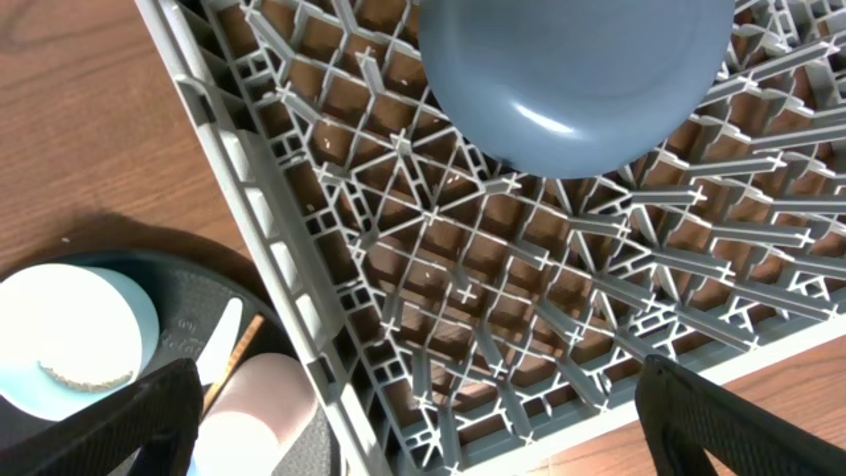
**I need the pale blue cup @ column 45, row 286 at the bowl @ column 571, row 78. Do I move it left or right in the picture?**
Right.

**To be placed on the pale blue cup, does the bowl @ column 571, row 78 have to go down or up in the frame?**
Down.

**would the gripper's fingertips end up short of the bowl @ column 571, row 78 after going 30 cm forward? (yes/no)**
No.

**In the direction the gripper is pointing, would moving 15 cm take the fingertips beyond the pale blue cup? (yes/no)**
No.

